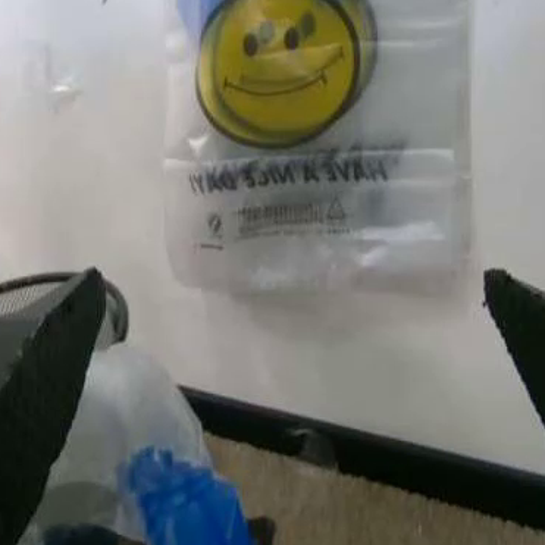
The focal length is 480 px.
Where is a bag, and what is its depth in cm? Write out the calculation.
Pixel: (318, 162)
Edges: (167, 107), (467, 105)
Span in pixels = √((467 − 167)² + (107 − 105)²) = 300 px
Physical span ≈ 29.5 cm
Distance = focal length × physical span / span in pixels = 480 × 29.5 / 300 = 47.2 cm
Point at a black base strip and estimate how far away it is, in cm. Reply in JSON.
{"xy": [494, 489], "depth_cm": 51.4}
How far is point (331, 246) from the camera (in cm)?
48.5
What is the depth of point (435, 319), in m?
0.49
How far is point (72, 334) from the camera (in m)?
0.11
